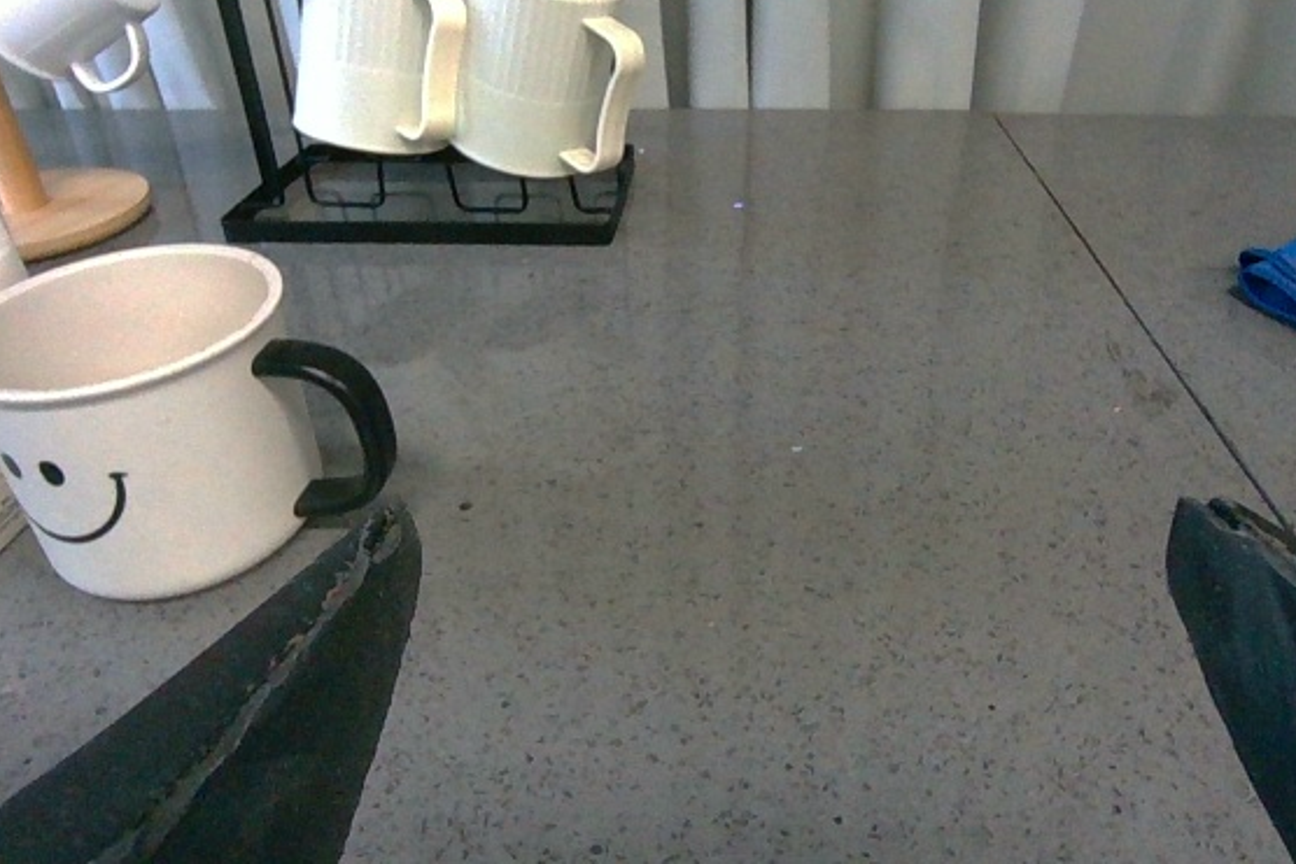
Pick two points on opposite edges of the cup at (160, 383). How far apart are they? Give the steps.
Actual size ≈ 12.0 cm
Edges: (91, 259), (259, 559)
Size in the image = √((259 - 91)² + (559 - 259)²) = 344 px
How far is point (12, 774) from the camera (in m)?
0.245
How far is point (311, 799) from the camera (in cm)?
7.7
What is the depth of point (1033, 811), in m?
0.232
